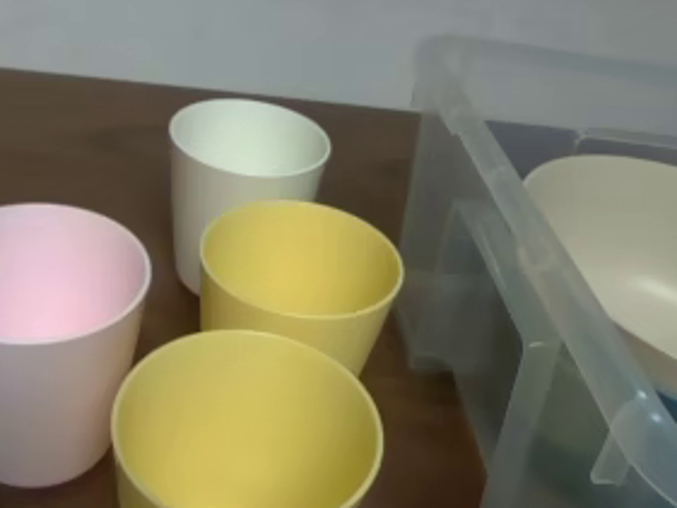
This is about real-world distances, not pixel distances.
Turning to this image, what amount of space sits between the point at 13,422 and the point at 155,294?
14.1cm

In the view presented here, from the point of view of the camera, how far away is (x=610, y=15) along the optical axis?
2.004 feet

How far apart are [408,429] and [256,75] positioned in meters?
0.342

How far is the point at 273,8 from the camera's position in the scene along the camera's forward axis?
22.35 inches

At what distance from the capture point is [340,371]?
0.796 feet

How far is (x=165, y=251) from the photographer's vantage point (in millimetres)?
414

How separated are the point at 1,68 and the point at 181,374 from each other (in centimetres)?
41.5

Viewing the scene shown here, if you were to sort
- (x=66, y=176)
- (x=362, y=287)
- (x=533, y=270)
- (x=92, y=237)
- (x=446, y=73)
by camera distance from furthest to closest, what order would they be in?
(x=66, y=176) → (x=446, y=73) → (x=362, y=287) → (x=92, y=237) → (x=533, y=270)

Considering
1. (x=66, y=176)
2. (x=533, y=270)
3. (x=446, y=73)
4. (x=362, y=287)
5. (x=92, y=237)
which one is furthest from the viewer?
(x=66, y=176)

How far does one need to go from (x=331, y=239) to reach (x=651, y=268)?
17.0 centimetres

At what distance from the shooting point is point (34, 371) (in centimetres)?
23.3

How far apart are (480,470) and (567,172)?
5.46 inches

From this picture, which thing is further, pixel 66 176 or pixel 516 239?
pixel 66 176

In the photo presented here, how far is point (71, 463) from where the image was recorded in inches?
10.76

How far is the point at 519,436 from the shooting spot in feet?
0.797

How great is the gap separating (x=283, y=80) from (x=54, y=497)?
1.299 feet

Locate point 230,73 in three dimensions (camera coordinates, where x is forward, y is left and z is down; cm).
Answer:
(58.9, 8.3, -13.7)

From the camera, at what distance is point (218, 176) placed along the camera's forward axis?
1.076ft

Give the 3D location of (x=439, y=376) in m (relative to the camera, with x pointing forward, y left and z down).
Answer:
(0.375, -0.047, 0.058)

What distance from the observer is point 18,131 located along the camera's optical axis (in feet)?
1.599

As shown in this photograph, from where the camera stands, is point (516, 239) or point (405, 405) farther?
point (405, 405)

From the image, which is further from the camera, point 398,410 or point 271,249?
point 398,410

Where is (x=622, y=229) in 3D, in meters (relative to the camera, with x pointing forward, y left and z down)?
(0.383, -0.135, -0.012)
